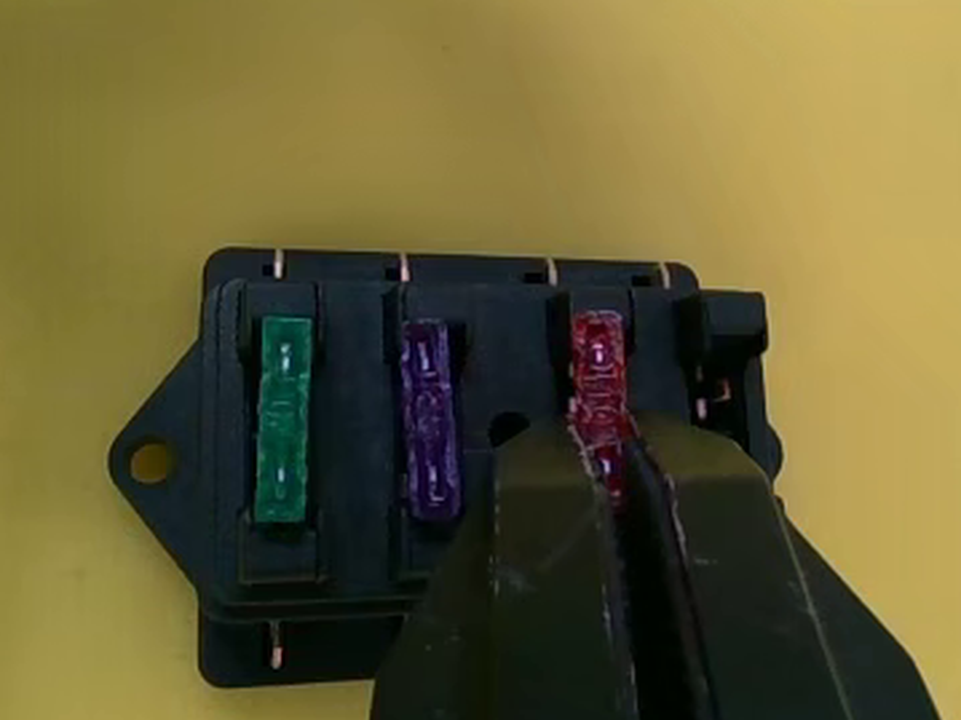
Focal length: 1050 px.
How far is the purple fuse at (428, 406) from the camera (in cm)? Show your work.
Real span ~ 2.1 cm
Edges: (423, 322), (436, 522)
Apparent span = sqrt((436 - 423)**2 + (522 - 322)**2) = 200 px
Depth = focal length * real span / apparent span = 1050 * 2.1 / 200 = 11.0 cm
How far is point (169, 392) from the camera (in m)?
0.12
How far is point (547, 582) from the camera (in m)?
0.07
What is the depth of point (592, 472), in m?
0.08
